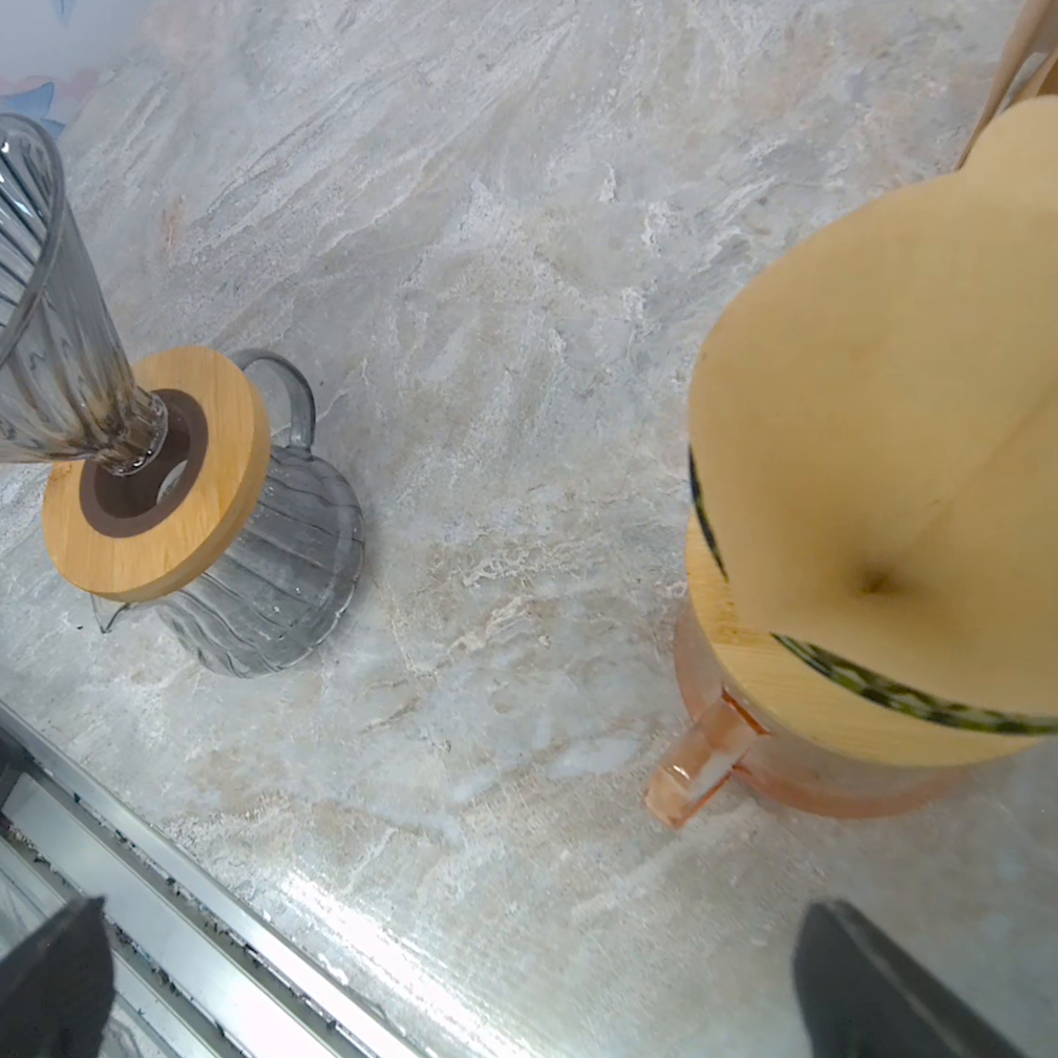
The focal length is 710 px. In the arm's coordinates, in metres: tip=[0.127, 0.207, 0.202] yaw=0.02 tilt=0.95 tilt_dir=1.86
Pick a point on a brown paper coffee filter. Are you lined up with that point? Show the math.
Brown paper coffee filter: at (1031, 430)
Spot straight below the gripper: (635, 904)
Error right in the picture ~ 0.108 m
Error up in the picture ~ 0.086 m
Picture right, in the arm's axes = (cos(yaw), sin(yaw)) = (cos(0.02), sin(0.02)) = (1.000, 0.020)
Picture up, in the arm's axes = (-sin(yaw), cos(yaw)) = (-0.020, 1.000)
Move = error right * picture right + error up * picture up = 0.108 * (1.000, 0.020) + 0.086 * (-0.020, 1.000) = (0.106, 0.088) m
Target = tip + move = (0.127, 0.207) + (0.106, 0.088) = (0.233, 0.295) m
Length of the move = sqrt(0.106**2 + 0.088**2) = 0.138 m
Lined up (within 0.02 m)? 0.138 >= 0.02, so no
